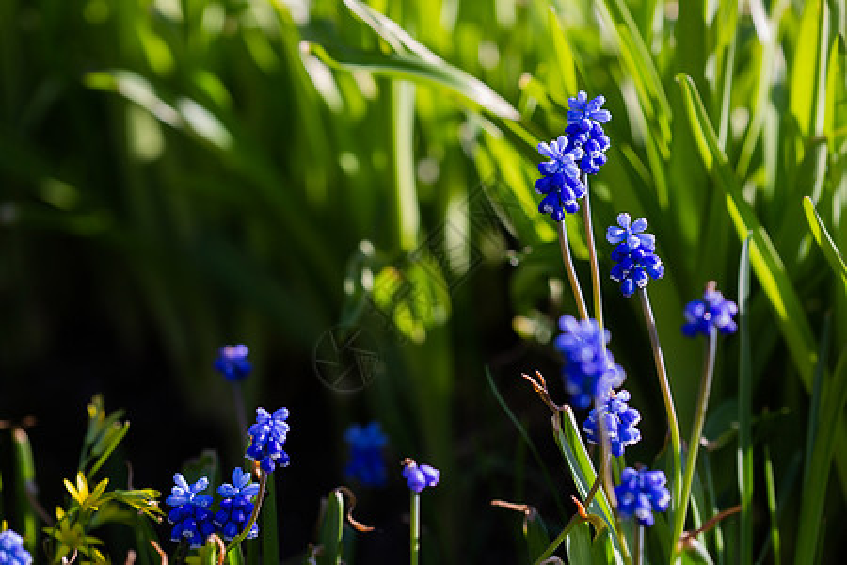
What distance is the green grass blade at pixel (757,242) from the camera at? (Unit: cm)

57.3 cm.

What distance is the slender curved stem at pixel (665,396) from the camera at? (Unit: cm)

48.6 cm.

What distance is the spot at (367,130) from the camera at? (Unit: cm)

75.4 cm.

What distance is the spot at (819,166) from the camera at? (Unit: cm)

59.6 cm.

